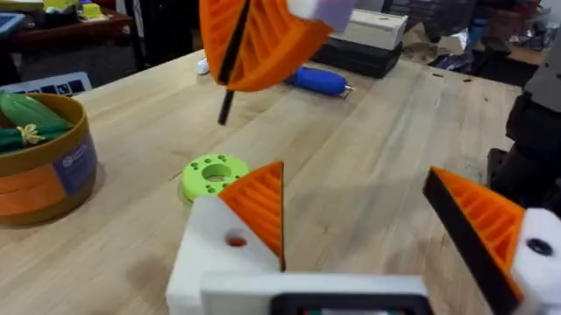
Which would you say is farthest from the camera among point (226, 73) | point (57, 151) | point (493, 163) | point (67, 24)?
point (67, 24)

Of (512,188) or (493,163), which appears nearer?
(512,188)

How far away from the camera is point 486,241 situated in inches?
6.08

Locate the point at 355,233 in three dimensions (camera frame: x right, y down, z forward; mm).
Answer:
(92, 86, 378)

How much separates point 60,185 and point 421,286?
1.195ft

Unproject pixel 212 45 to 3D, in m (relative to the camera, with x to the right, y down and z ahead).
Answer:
(-0.034, -0.061, 0.168)

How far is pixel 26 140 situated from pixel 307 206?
0.32 m

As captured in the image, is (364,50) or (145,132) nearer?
(145,132)

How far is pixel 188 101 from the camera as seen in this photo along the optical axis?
61.6cm

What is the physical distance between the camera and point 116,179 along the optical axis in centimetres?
42.1

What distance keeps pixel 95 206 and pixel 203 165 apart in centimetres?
13.6

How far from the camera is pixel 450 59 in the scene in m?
1.35

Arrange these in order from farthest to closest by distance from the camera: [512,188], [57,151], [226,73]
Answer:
[512,188] > [57,151] > [226,73]

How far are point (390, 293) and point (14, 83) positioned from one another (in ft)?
5.54

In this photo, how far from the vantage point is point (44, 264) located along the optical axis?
31.3 cm

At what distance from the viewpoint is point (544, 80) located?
1.120ft

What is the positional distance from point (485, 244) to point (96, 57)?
11.961ft

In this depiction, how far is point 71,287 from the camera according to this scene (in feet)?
0.97

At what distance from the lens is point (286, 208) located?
1.315ft

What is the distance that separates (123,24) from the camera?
143.3cm

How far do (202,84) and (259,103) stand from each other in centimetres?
14.5

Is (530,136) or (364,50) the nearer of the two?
(530,136)

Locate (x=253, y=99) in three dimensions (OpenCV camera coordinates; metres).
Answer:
(-0.048, -0.123, 0.640)
